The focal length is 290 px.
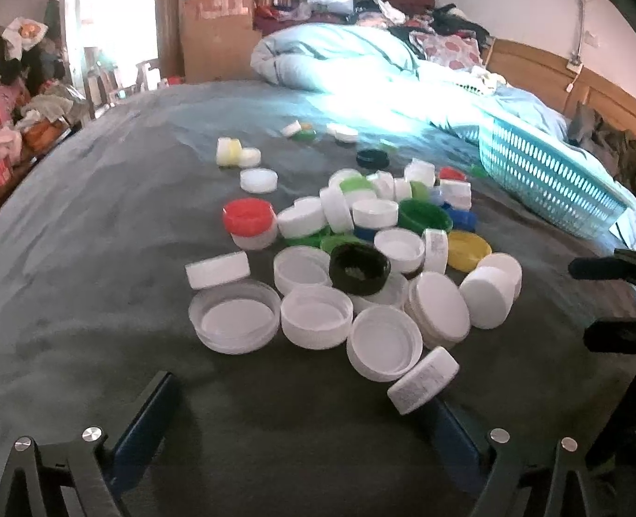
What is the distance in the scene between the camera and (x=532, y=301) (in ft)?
0.56

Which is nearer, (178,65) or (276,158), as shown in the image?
(276,158)

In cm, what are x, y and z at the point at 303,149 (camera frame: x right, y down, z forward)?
(-1.7, -13.9, 34.6)

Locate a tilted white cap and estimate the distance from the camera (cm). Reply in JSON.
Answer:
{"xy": [423, 386], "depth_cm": 9.1}

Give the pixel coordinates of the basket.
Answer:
[541, 180]

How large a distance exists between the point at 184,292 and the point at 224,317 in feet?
0.12

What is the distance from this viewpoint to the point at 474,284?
0.439 feet

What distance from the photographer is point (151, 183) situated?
25.5 centimetres

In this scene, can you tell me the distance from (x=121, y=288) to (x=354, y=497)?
166mm

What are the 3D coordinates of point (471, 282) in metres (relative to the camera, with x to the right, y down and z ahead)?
(0.081, 0.011, 0.135)

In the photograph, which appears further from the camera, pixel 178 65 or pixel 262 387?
pixel 178 65

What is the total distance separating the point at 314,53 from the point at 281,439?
1.08 meters

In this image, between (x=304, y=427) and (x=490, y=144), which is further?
(x=490, y=144)

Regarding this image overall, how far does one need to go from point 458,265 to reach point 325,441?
138 mm

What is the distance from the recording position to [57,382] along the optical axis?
90mm

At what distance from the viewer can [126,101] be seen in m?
0.74

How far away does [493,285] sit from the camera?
0.429 ft

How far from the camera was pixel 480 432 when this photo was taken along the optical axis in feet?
0.22

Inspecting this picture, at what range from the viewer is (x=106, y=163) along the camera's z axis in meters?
0.30

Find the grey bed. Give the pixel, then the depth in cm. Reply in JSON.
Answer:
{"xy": [67, 231], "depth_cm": 18.7}
